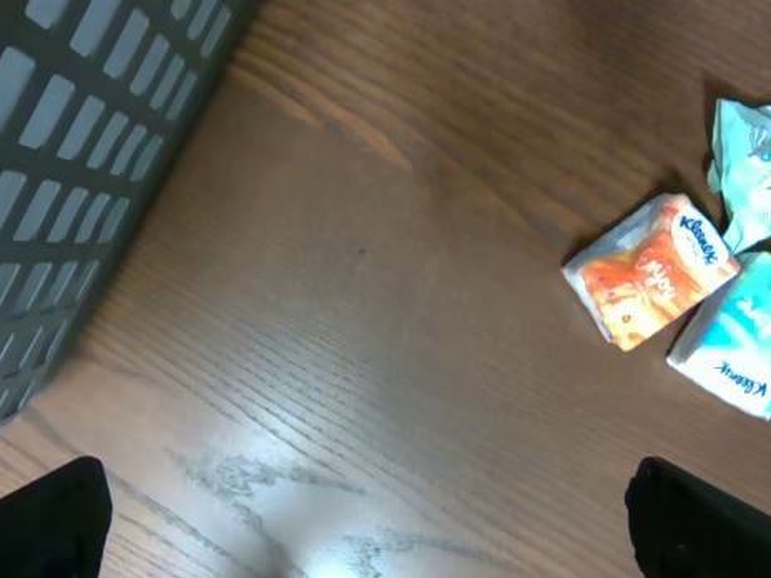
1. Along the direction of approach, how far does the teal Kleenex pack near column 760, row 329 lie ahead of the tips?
16.7 centimetres ahead.
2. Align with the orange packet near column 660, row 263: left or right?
I'm going with right.
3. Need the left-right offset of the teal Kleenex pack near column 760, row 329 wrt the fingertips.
Roughly 20.3 centimetres to the right for the teal Kleenex pack near column 760, row 329.
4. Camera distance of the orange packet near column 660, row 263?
27.1 centimetres or so.
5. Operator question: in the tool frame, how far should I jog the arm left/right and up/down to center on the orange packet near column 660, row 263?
To line the gripper up with the orange packet near column 660, row 263 in its own frame, it should move 15.1 centimetres to the right and 3.0 centimetres down.
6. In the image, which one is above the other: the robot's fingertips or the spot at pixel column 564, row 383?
The spot at pixel column 564, row 383 appears above the robot's fingertips in the image.
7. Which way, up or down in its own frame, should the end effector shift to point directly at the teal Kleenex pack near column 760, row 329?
For pointing at the teal Kleenex pack near column 760, row 329, the required vertical shift in the gripper frame is down.
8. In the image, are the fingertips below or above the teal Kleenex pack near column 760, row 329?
The fingertips appear below the teal Kleenex pack near column 760, row 329 in the image.
